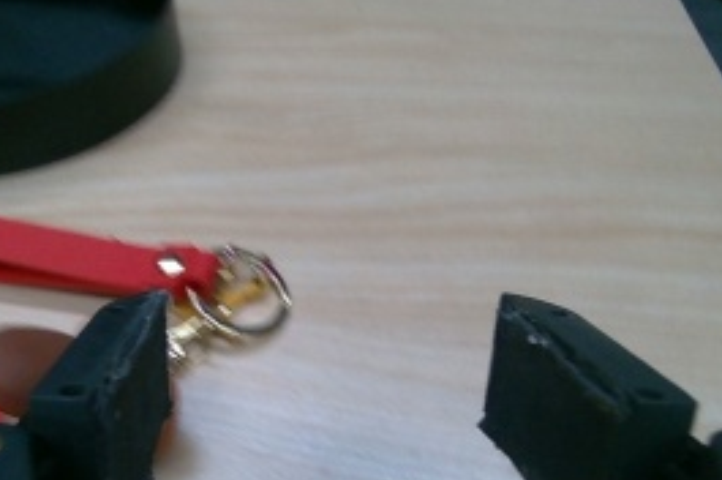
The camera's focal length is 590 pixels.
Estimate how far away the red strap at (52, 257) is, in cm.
18.7
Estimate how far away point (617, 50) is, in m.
0.261
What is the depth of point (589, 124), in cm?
22.7
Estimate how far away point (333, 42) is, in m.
0.274
